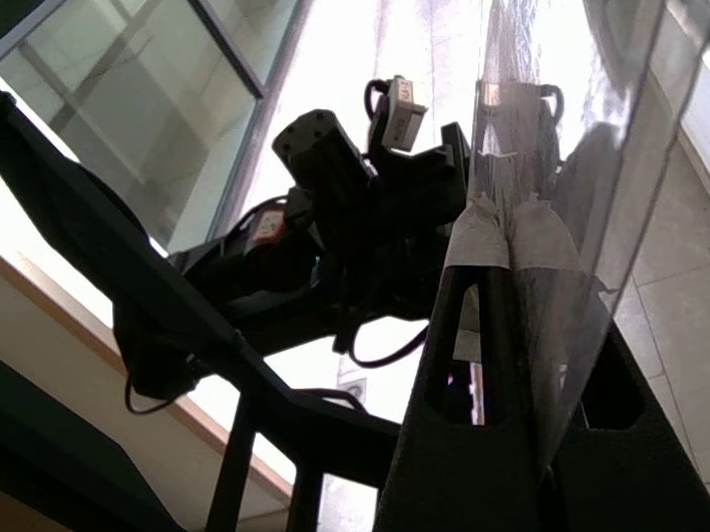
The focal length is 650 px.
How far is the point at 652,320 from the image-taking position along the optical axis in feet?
5.379

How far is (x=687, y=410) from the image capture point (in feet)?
4.635

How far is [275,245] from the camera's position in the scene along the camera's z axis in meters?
0.476

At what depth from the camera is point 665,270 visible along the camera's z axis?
1725mm
